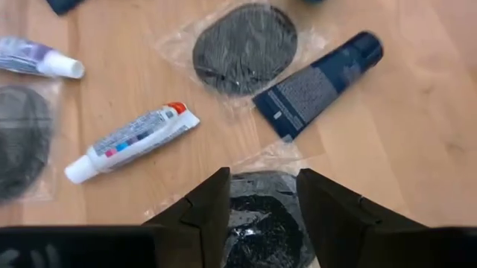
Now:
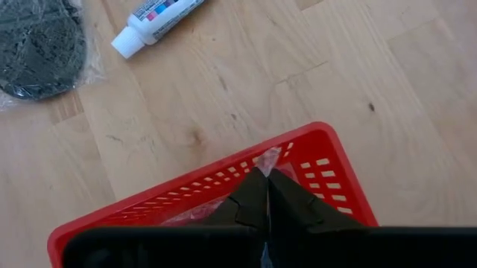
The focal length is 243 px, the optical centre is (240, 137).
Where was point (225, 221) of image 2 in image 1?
on the gripper
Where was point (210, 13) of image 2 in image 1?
[176, 149]
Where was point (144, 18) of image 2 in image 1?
[103, 154]
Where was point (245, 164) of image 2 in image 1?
out of view
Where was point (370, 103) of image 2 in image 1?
out of view
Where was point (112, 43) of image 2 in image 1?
[66, 170]
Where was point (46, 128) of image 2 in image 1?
out of view
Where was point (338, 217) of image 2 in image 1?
on the gripper
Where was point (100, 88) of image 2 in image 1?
[46, 204]
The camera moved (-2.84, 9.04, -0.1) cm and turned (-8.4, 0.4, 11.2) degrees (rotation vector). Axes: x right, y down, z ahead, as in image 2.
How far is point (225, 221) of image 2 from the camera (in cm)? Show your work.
Same point in image 1: it moves with the camera, so can't triangulate
Depth ≈ 6.0 cm
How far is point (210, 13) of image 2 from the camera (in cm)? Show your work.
Same point in image 1: (176, 149)
Lens distortion: small
Corrected for the turn = (176, 149) rotated by (8.4, -0.4, -11.2) degrees = (174, 126)
Shift in y = 126 - 13 = 113 px
Pixels from centre = 126 - 137 = -11 px
Depth = (focal length × move down - pixels from centre × move ahead) / shift = (243 × 9.04 - (-11) × (-0.1)) / 113 = (2196.72 - 1.1) / 113 = 2195.62 / 113 = 19.4 cm
